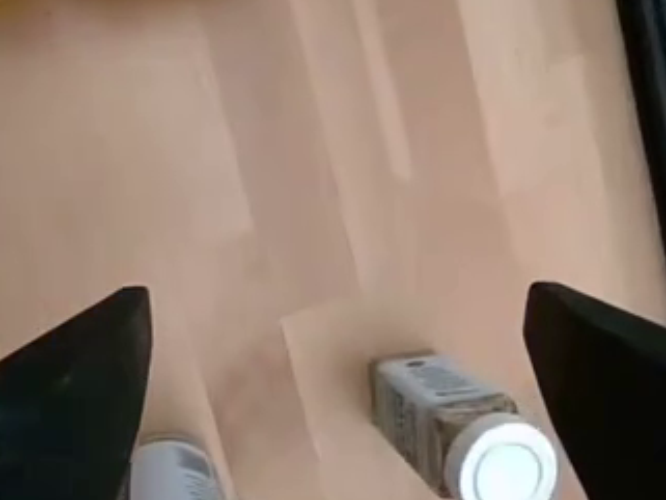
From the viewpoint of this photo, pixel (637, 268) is 43.3 cm away.
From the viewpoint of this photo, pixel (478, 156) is 39.2 cm away.
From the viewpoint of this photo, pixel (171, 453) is 33.2 cm away.
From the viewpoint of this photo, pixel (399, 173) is 37.9 cm away.
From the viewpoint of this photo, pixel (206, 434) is 36.2 cm away.
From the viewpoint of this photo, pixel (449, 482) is 29.5 cm away.
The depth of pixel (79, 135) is 32.4 cm.
